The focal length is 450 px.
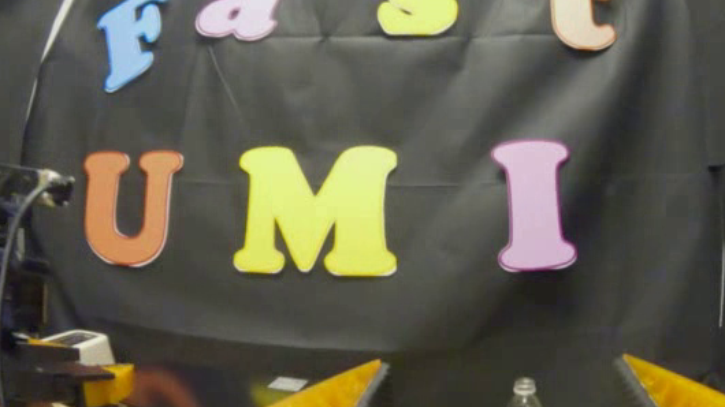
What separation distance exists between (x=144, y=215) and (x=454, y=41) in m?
0.885

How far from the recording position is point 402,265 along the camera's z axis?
36.36 inches

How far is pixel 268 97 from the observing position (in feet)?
3.344

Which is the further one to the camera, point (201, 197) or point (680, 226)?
point (201, 197)

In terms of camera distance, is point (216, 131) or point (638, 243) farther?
point (216, 131)

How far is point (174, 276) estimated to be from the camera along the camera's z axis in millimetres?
983

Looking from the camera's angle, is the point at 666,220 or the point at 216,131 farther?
the point at 216,131

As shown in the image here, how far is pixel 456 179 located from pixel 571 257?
0.313m

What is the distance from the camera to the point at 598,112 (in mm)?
857

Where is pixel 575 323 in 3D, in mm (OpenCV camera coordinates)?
(446, 304, 846)

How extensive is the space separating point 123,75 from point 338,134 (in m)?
0.640

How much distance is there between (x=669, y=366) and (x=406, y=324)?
2.072 feet

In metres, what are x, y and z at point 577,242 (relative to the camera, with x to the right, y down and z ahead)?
(0.456, 0.099, 0.861)

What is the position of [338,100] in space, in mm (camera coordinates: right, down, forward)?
(-63, -265, 996)

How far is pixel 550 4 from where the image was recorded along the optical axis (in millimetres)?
925

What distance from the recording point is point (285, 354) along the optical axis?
0.916 m

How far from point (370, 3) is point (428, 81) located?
0.296 meters

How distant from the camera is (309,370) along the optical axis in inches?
35.91

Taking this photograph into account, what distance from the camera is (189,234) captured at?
99.4 centimetres

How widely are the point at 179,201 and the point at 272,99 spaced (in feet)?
1.147

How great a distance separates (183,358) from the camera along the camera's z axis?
898 mm
